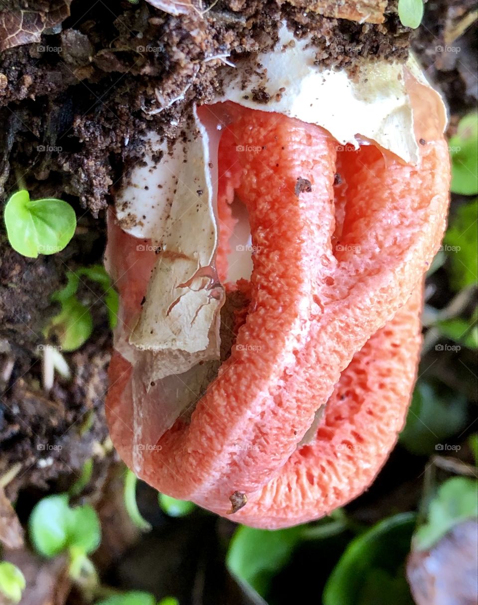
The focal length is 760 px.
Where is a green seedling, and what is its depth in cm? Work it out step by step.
Location: (67, 535)
Edges: (43, 498), (97, 583)
Size in pixels = sqrt((97 - 43)^2 + (583 - 498)^2) = 101 px
True size: about 1.3 cm
Depth = focal length * true size / size in pixels = 760 * 1.3 / 101 = 9.8 cm
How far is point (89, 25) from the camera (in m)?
0.07
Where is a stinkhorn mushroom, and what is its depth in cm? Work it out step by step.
Location: (305, 300)
Edges: (215, 511), (349, 2)
Size in pixels = sqrt((349 - 215)^2 + (511 - 2)^2) = 526 px
True size: about 5.2 cm
Depth = focal length * true size / size in pixels = 760 * 5.2 / 526 = 7.5 cm
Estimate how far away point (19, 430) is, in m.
0.10
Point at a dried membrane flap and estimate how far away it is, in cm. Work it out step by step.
Location: (179, 261)
Edges: (176, 372), (196, 116)
Size in pixels = sqrt((196 - 176)^2 + (372 - 116)^2) = 257 px
True size: about 2.6 cm
Depth = focal length * true size / size in pixels = 760 * 2.6 / 257 = 7.7 cm
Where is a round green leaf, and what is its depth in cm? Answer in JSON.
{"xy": [38, 224], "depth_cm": 8.1}
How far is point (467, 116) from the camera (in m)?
0.11
